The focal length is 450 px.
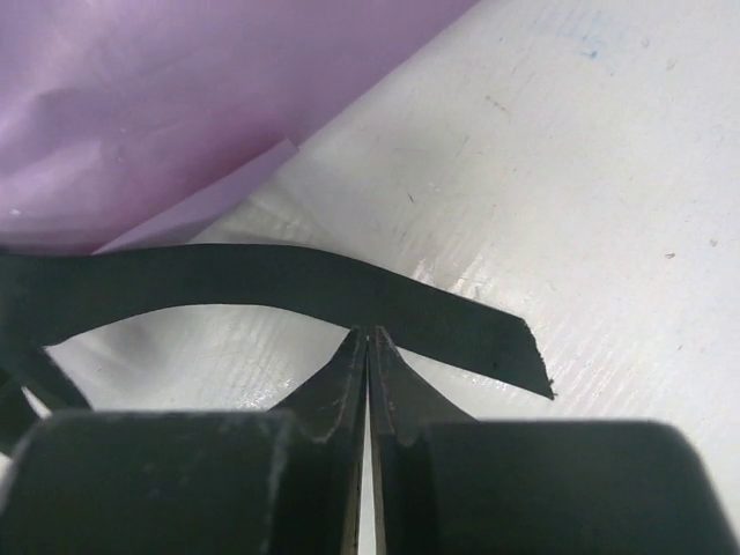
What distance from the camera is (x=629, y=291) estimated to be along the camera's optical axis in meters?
0.166

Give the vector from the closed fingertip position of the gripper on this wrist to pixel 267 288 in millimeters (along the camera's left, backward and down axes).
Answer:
(35, -10, -16)

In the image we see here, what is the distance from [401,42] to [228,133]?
0.067 meters

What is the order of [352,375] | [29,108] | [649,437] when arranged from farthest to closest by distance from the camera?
[29,108], [352,375], [649,437]

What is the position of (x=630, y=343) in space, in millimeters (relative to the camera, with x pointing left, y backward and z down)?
(-98, -168, 23)

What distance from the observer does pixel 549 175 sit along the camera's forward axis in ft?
0.521

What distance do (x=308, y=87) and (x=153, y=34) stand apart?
0.170ft

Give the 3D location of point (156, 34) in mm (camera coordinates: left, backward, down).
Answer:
(70, -145, -81)

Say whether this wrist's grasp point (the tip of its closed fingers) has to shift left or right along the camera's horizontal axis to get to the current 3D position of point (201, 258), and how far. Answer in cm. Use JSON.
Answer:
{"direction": "left", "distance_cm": 5.8}

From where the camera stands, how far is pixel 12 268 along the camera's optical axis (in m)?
0.142

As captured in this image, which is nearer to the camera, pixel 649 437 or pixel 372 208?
pixel 649 437

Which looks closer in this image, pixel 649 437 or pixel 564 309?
pixel 649 437

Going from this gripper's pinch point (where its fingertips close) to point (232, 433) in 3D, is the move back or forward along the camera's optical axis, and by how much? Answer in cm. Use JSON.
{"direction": "back", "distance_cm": 11.6}

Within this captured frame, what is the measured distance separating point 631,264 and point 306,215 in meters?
0.119

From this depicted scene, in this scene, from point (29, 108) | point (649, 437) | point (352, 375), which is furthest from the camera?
point (29, 108)

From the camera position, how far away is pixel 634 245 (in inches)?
6.44

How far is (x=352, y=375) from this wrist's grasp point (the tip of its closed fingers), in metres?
0.049

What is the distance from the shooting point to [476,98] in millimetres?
154

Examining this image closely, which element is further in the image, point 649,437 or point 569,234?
point 569,234

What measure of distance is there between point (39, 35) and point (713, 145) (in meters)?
0.230

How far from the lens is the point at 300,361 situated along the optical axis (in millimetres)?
164

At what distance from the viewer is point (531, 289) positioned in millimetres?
164

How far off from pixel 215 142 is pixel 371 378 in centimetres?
10.4

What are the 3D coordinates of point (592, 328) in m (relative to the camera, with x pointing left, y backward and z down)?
(-0.082, -0.167, 0.017)

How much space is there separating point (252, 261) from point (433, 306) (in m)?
0.066

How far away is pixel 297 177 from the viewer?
15.5 centimetres

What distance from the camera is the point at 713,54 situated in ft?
0.510
